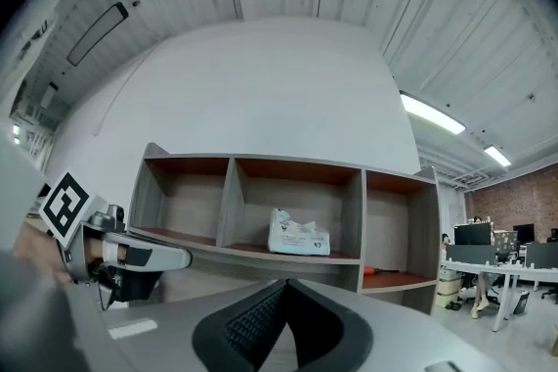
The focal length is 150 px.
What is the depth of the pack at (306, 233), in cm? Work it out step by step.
Real span ≈ 13.3 cm
Edge pixels: (269, 230), (329, 235)
Span in the image = √((329 − 269)² + (235 − 230)²) = 60 px
Distance = focal length × real span ÷ span in the image = 150 × 13.3 ÷ 60 = 33.2 cm
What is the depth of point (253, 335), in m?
0.064
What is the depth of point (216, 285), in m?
0.395
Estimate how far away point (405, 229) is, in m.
0.426
